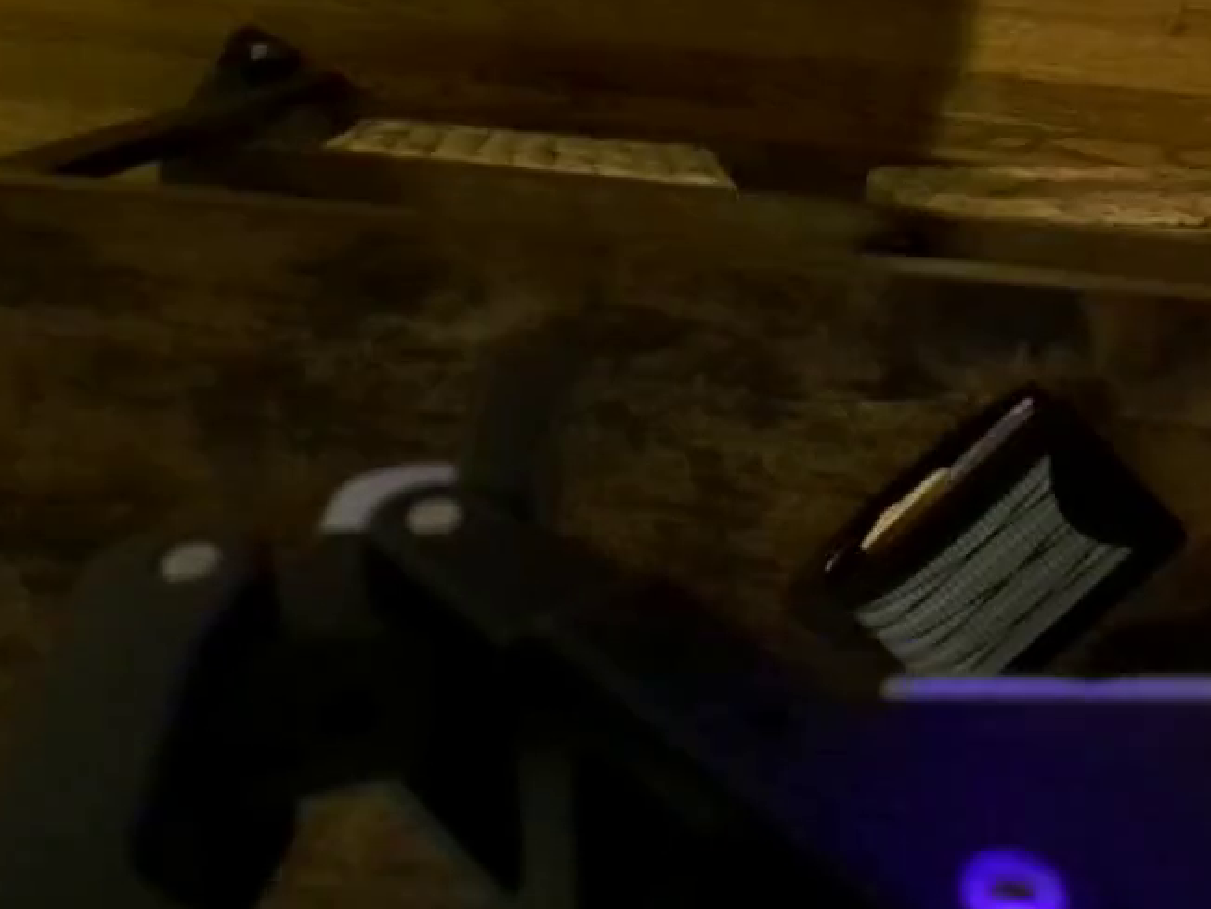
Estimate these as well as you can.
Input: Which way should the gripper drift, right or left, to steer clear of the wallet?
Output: left
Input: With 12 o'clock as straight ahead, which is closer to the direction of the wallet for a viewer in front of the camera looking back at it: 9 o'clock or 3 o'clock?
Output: 9 o'clock
